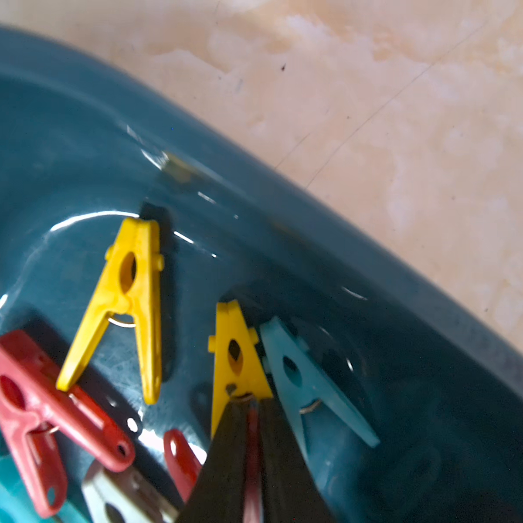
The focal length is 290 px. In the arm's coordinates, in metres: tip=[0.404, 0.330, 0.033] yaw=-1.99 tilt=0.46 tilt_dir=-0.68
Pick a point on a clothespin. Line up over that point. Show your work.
Clothespin: pixel (125, 293)
Where the gripper would land: (252, 397)
Gap right in the picture ≈ -0.042 m
Gap up in the picture ≈ 0.041 m
Picture right, in the arm's axes = (cos(yaw), sin(yaw)) = (cos(-1.99), sin(-1.99)) = (-0.407, -0.913)
Picture up, in the arm's axes = (-sin(yaw), cos(yaw)) = (0.913, -0.407)
Move = gap right × picture right + gap up × picture up = -0.042 × (-0.407, -0.913) + 0.041 × (0.913, -0.407) = (0.055, 0.022) m
Target = tip + move = (0.404, 0.330) + (0.055, 0.022) = (0.459, 0.352) m
Distance to move = √(0.055² + 0.022²) = 0.059 m
Already lined up (within 0.02 m)? 0.059 ≥ 0.02, so no
